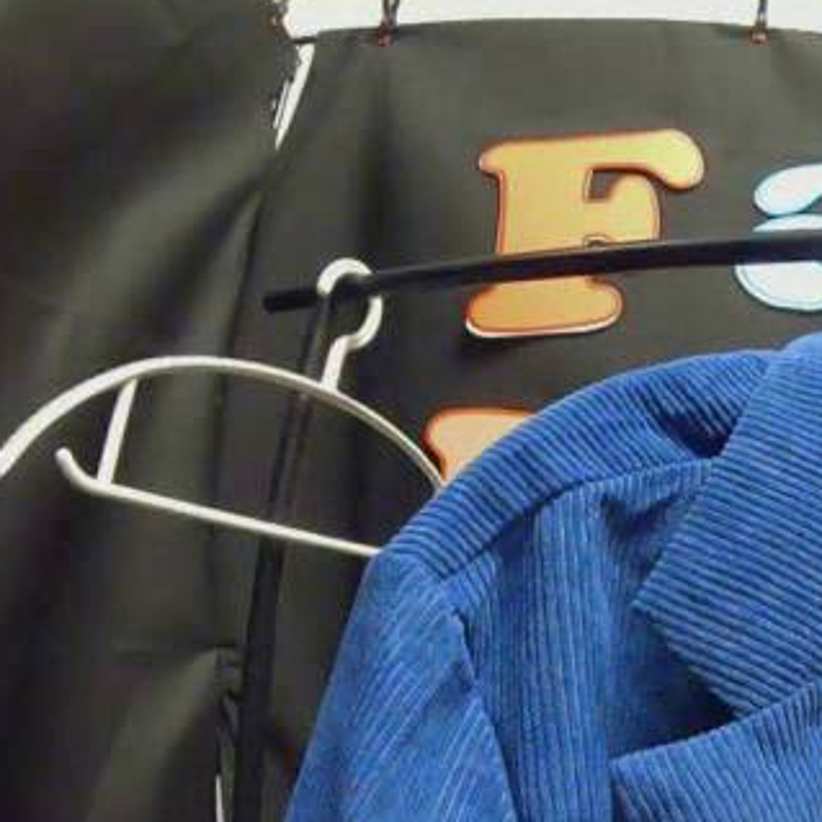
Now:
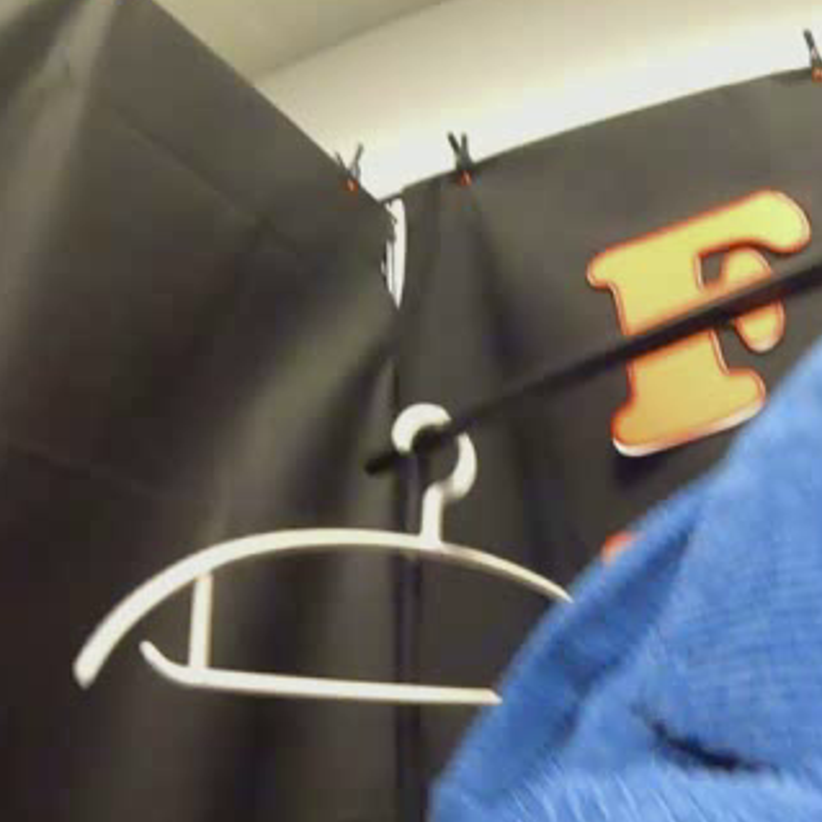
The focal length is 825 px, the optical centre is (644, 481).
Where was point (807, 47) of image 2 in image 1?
[757, 9]
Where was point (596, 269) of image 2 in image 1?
[489, 156]
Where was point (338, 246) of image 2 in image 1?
[241, 75]
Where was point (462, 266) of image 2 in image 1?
[355, 121]
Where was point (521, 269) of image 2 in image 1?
[413, 138]
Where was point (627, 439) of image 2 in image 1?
[479, 322]
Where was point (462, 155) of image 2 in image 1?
[389, 17]
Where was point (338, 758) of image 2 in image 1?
[133, 582]
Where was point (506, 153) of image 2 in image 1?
[431, 25]
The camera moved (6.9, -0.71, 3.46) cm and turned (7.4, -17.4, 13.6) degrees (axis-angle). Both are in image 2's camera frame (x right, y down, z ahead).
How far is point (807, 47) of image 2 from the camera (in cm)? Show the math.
Match in image 1: (757, 9)
Lens distortion: too large to triangulate
Depth ≈ 95.8 cm
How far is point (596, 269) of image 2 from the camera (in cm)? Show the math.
Match in image 1: (489, 156)
Lens distortion: too large to triangulate
Depth ≈ 92.6 cm
